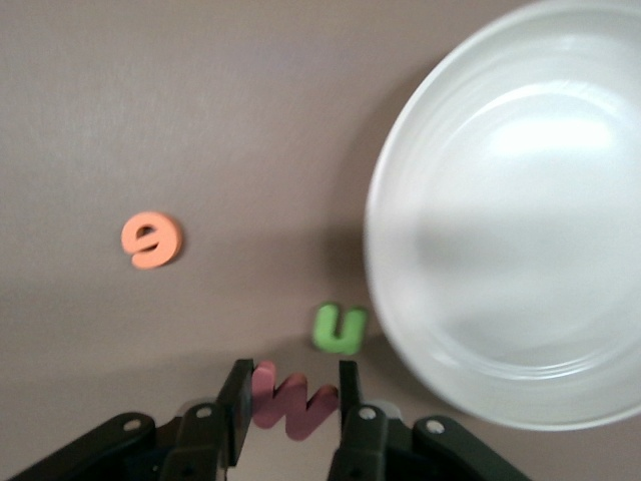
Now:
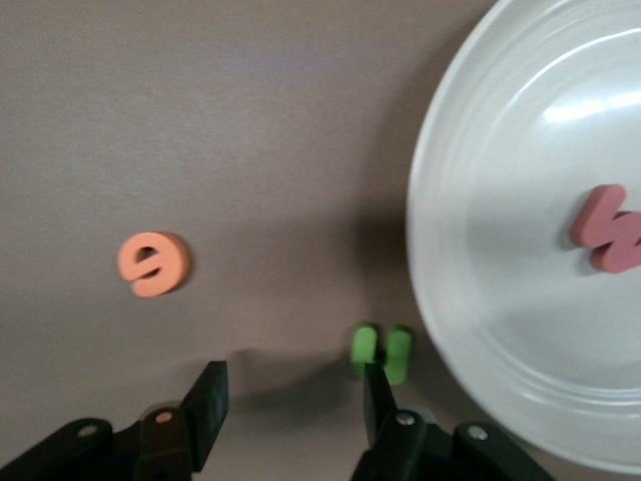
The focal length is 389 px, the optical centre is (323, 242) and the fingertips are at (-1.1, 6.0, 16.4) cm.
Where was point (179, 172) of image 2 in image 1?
[179, 163]
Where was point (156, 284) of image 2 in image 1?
[153, 257]
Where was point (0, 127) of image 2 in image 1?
[22, 110]
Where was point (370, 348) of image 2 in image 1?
[330, 324]
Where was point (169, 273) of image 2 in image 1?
[165, 249]
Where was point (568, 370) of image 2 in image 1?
[491, 350]
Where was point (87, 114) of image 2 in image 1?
[102, 105]
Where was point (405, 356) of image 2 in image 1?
[360, 331]
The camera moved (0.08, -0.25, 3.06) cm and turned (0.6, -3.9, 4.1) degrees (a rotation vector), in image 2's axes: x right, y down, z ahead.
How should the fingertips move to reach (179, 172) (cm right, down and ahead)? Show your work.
Same point in image 1: (179, 163)
Lens distortion: small
Corrected for the turn = (179, 163) rotated by (-0.6, 3.9, -4.1) degrees = (204, 178)
Disparity in x = 204 - 179 = 25 px
Pixels from centre = 204 - 323 = -119 px
Depth = (focal length × move right - pixels from centre × move ahead) / disparity = (389 × 0.08 - (-119) × 3.06) / 25 = (31.12 - (-364.14)) / 25 = 395.26 / 25 = 15.8 cm
Right of the camera = (x - centre x) × depth / focal length = (179 - 323) × 15.8 / 389 = -5.8 cm
Down from the camera = (y - centre y) × depth / focal length = (172 - 242) × 15.8 / 389 = -2.8 cm
From the fingertips = (right, down, depth) - fingertips = (-5.8, -2.8, 15.8) - (-1.1, 6.0, 16.4) = (-4.7, -8.8, -0.6) cm
Between the fingers? no
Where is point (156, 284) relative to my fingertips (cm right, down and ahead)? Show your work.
Same point in image 1: (153, 257)
Lens distortion: small
Corrected for the turn = (153, 257) rotated by (-0.6, 3.9, -4.1) degrees = (185, 271)
Disparity in x = 185 - 156 = 29 px
Pixels from centre = 185 - 323 = -138 px
Depth = (focal length × move right - pixels from centre × move ahead) / disparity = (389 × 0.08 - (-138) × 3.06) / 29 = (31.12 - (-422.28)) / 29 = 453.4 / 29 = 15.6 cm
Right of the camera = (x - centre x) × depth / focal length = (156 - 323) × 15.6 / 389 = -6.7 cm
Down from the camera = (y - centre y) × depth / focal length = (284 - 242) × 15.6 / 389 = 1.7 cm
From the fingertips = (right, down, depth) - fingertips = (-6.7, 1.7, 15.6) - (-1.1, 6.0, 16.4) = (-5.6, -4.3, -0.8) cm
Between the fingers? no
